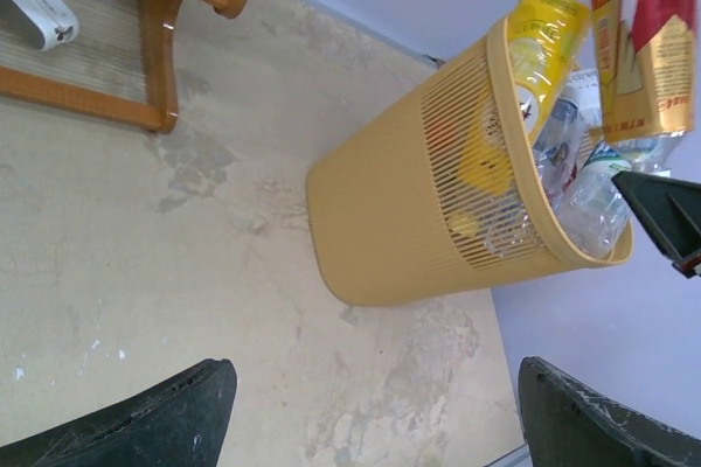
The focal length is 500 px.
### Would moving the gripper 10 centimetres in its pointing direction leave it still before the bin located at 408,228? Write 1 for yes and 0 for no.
1

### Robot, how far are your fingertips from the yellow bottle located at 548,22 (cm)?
37.8

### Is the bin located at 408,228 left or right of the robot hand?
right

